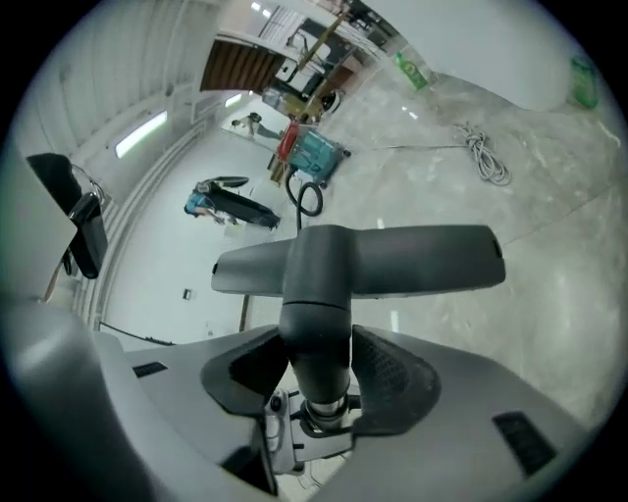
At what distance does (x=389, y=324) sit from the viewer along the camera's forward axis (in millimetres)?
423

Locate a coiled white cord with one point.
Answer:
(487, 157)

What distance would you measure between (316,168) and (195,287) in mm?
2572

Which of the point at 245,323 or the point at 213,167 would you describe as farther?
the point at 213,167

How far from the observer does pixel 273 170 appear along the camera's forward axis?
11.398 feet

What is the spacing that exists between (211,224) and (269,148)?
3.055 meters

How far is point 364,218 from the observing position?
643 millimetres

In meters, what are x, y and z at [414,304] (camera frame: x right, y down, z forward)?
(0.278, 0.147, 0.376)

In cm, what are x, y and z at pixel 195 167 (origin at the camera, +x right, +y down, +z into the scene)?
(-269.2, -190.2, 243.0)

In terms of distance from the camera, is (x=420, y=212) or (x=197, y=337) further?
(x=197, y=337)

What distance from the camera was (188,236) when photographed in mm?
2153

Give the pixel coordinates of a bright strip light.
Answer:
[142,132]

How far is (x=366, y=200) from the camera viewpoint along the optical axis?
2.162 ft

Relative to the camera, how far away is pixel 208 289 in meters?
2.143

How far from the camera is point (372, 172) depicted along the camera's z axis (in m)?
0.671

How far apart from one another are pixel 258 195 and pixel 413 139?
8.804 feet

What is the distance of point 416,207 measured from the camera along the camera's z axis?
0.441 meters

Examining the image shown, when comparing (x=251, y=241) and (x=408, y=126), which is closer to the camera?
(x=408, y=126)

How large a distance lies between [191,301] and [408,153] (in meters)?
3.081
